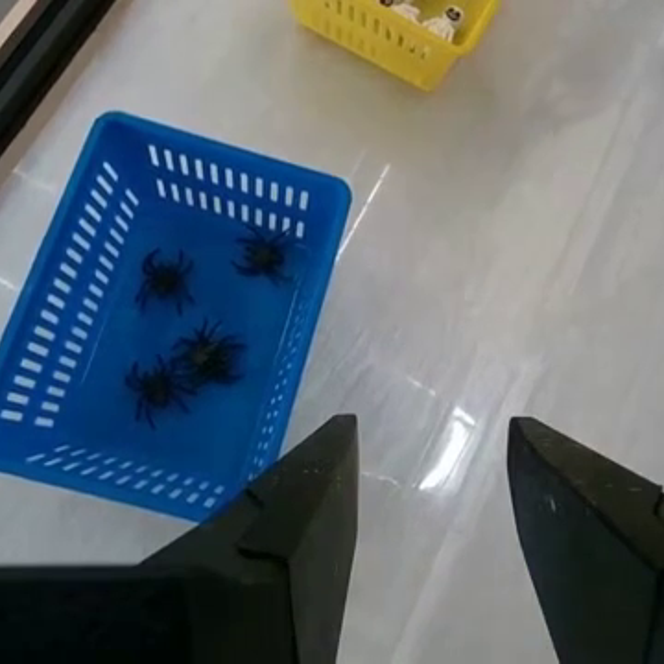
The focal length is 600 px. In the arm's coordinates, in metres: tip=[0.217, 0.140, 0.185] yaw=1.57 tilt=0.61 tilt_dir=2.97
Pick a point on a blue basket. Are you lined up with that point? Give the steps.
Blue basket: at (65, 277)
Going straight down, the gripper lands at: (357, 474)
Gap right in the image ≈ -0.128 m
Gap up in the image ≈ 0.080 m
Image right, in the arm's axes = (cos(yaw), sin(yaw)) = (cos(1.57), sin(1.57)) = (0.001, 1.000)
Image up, in the arm's axes = (-sin(yaw), cos(yaw)) = (-1.000, 0.001)
Move = gap right * image right + gap up * image up = -0.128 * (0.001, 1.000) + 0.080 * (-1.000, 0.001) = (-0.080, -0.128) m
New position = tip + move = (0.217, 0.140) + (-0.080, -0.128) = (0.137, 0.012) m
Distance to move = sqrt((-0.080)^2 + (-0.128)^2) = 0.151 m
Lined up (within 0.02 m)? 0.151 >= 0.02, so no
